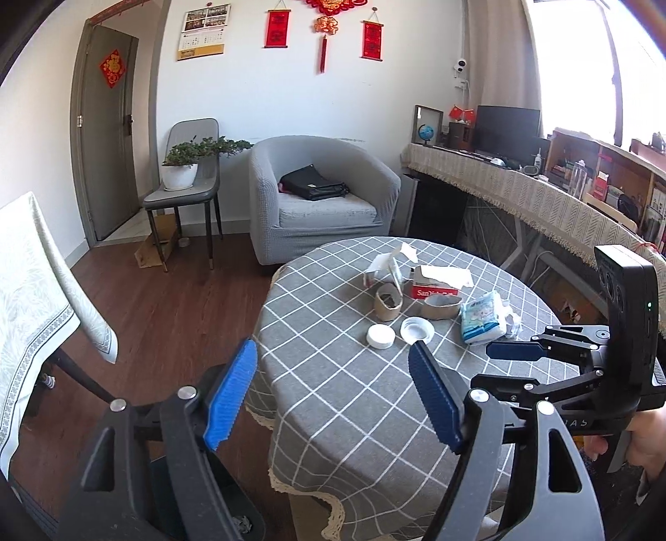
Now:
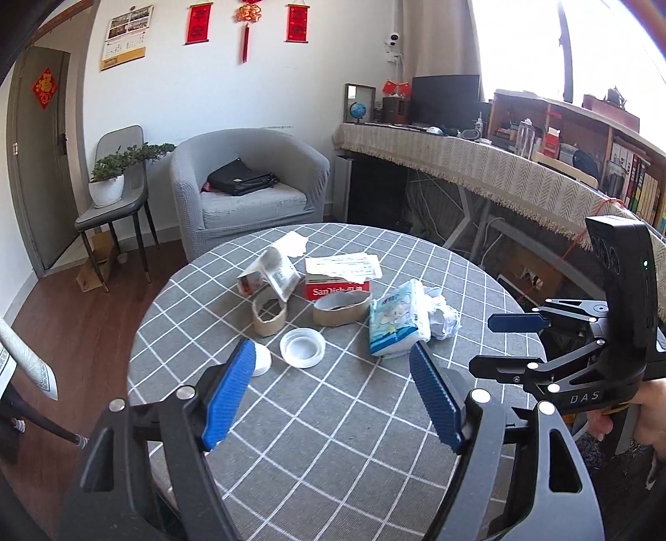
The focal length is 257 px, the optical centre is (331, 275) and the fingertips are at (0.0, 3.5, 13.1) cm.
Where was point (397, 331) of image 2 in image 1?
[484, 325]
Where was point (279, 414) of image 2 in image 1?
[404, 377]
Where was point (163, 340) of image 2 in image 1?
[294, 315]
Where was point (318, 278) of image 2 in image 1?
[425, 282]
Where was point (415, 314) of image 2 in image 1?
[497, 314]
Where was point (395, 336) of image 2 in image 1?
[483, 329]
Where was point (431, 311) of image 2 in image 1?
[506, 314]
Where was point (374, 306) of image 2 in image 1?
[464, 308]
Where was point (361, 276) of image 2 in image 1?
[459, 283]
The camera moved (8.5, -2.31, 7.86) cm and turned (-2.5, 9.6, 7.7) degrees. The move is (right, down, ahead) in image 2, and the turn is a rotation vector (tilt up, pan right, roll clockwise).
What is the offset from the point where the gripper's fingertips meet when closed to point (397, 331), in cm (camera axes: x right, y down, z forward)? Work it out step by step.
Match in image 1: (484, 325)
Lens distortion: too large to triangulate
Depth ≈ 21.2 cm
Right of the camera ≈ 5.7 cm
Down from the camera ≈ 4.8 cm
Offset = (right, down, depth) − fingertips = (5.7, 4.8, 21.2) − (0.0, 3.5, 13.1) = (5.7, 1.3, 8.1) cm
Would closing now pinch that exact spot? no
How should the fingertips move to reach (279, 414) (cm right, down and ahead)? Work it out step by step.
Match in image 1: (404, 377)
Lens distortion: too large to triangulate
Depth ≈ 17.4 cm
Right of the camera ≈ -3.9 cm
Down from the camera ≈ 10.7 cm
Offset = (right, down, depth) − fingertips = (-3.9, 10.7, 17.4) − (0.0, 3.5, 13.1) = (-3.9, 7.2, 4.3) cm
Would closing now pinch that exact spot? no
